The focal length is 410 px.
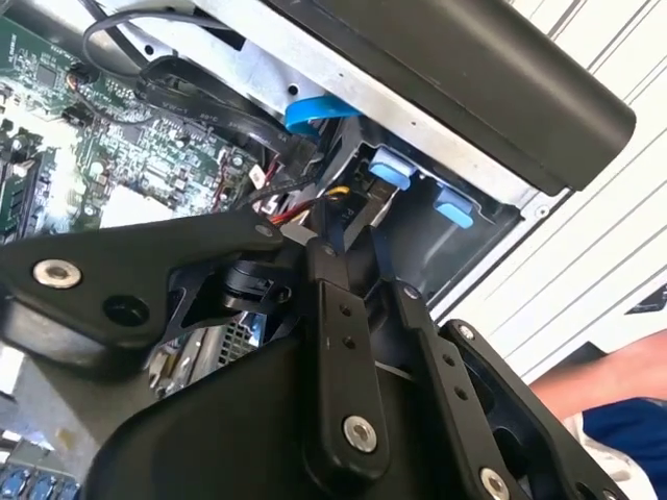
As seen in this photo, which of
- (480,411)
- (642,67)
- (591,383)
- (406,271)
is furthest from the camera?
(591,383)

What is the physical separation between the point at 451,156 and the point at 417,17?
0.04 m

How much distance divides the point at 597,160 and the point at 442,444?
4.61 inches

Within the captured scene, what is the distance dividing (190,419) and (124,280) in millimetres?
28

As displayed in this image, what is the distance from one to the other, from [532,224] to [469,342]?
0.07m

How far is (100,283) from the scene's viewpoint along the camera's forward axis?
2.76 inches

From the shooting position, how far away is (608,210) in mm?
340

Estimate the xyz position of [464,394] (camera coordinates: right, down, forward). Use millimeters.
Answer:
(28, 31, 87)

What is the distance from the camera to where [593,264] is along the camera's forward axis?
1.220 ft

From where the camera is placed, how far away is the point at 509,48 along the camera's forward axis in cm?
12.5

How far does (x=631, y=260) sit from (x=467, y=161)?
32.2 cm

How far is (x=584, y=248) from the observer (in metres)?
0.36

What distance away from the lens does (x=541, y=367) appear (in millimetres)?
453

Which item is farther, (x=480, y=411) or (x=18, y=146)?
(x=18, y=146)

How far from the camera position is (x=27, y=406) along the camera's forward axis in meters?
0.07

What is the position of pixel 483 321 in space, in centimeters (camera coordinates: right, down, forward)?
(15.1, 7.3, 41.2)

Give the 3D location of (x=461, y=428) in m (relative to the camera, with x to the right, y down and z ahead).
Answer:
(0.024, 0.033, 0.076)

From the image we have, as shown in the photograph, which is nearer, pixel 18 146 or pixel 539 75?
pixel 539 75

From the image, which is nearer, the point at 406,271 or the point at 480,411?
the point at 480,411

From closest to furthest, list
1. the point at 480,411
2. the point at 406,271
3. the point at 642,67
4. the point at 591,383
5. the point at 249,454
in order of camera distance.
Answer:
1. the point at 249,454
2. the point at 480,411
3. the point at 406,271
4. the point at 642,67
5. the point at 591,383

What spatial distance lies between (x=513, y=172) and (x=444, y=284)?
0.212 feet

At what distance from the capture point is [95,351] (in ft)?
0.21

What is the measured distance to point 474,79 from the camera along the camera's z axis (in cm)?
12.8
